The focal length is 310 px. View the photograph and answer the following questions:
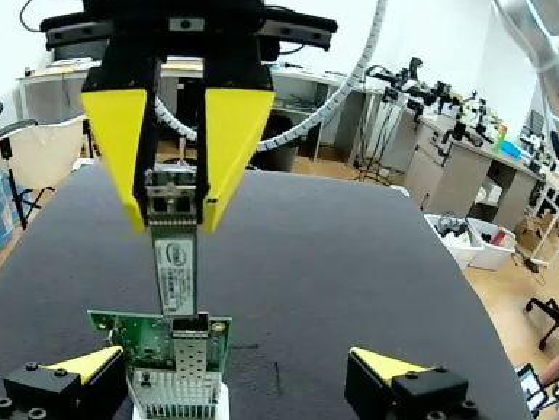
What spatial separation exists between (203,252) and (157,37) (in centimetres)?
30.0

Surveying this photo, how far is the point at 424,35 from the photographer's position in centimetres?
238.9

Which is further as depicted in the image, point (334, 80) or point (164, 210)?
point (334, 80)

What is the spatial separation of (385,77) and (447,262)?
2018mm

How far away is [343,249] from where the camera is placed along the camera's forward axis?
17.18 inches

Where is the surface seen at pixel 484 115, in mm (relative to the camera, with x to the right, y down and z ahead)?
(1990, -941, 2358)

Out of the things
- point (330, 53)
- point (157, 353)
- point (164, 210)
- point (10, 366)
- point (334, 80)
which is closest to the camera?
point (164, 210)

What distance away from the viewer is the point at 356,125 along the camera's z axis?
2.703 m

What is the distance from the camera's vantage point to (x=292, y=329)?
0.997ft

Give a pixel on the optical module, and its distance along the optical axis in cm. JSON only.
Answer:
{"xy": [176, 275], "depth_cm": 9.2}

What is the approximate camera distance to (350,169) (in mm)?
2772

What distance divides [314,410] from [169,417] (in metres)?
0.128

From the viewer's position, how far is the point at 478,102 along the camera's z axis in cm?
233.3

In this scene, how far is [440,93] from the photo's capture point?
174.0 cm

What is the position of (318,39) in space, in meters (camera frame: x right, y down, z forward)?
(0.022, -0.084, 0.135)

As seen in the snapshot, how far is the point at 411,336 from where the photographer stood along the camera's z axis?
1.051ft

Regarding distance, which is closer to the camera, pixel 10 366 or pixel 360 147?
pixel 10 366

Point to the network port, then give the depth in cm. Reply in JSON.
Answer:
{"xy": [190, 348], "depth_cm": 12.3}

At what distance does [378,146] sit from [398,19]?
1.323 metres
